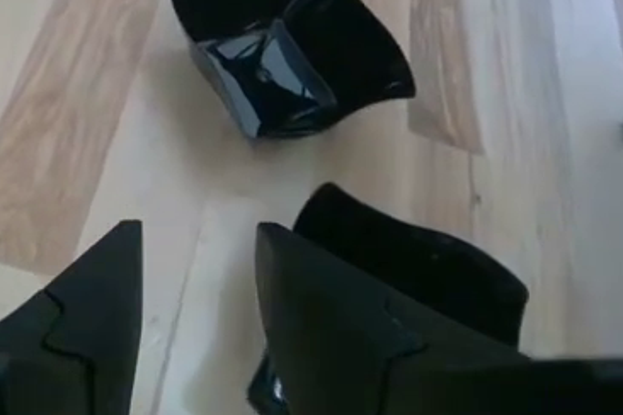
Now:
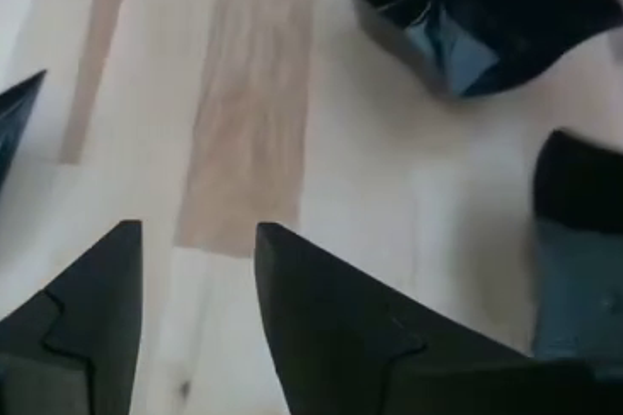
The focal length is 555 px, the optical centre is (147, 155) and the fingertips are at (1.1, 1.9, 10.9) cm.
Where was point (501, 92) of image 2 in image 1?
[296, 140]
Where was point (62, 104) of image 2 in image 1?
out of view
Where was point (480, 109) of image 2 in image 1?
[278, 153]
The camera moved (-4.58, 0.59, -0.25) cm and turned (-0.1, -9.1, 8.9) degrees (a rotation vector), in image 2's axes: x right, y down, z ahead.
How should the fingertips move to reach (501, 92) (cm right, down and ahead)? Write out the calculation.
Match in image 1: (296, 140)
Lens distortion: small
With the camera's turn undone = (296, 140) rotated by (0.1, 9.1, -8.9) degrees = (391, 107)
Shift in x = 391 − 501 = -110 px
Pixels from centre = 391 − 147 = 244 px
Depth = (focal length × move right − pixels from centre × move ahead) / shift = (555 × (-4.58) − 244 × (-0.25)) / (-110) = (-2541.9 − (-61)) / (-110) = -2480.9 / (-110) = 22.6 cm
Right of the camera ≈ 14.6 cm
Down from the camera ≈ -2.6 cm
From the fingertips = (right, down, depth) − fingertips = (14.6, -2.6, 22.6) − (1.1, 1.9, 10.9) = (13.5, -4.5, 11.7) cm
Between the fingers? no
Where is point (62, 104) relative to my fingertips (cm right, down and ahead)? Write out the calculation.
Match in image 1: out of view, so can't triangulate
Depth by eye ≈ 24.2 cm
Right of the camera = (x − centre x) × depth / focal length = (62 − 147) × 24.2 / 555 = -3.7 cm
Down from the camera = (y − centre y) × depth / focal length = (104 − 155) × 24.2 / 555 = -2.2 cm
From the fingertips = (right, down, depth) − fingertips = (-3.7, -2.2, 24.2) − (1.1, 1.9, 10.9) = (-4.8, -4.1, 13.3) cm
Between the fingers? no
